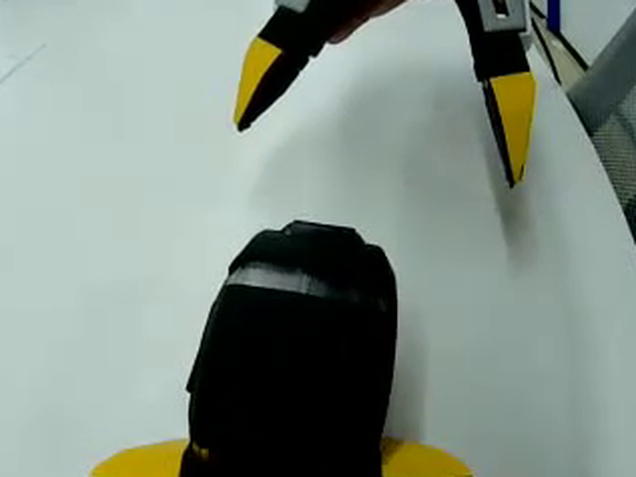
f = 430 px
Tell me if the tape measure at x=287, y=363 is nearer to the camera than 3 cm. No.
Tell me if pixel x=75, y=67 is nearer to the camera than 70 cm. Yes.
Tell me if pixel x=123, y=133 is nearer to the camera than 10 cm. No.
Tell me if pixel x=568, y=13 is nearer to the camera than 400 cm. Yes.
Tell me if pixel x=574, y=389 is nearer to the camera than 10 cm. No.
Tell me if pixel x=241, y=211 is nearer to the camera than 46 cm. Yes.
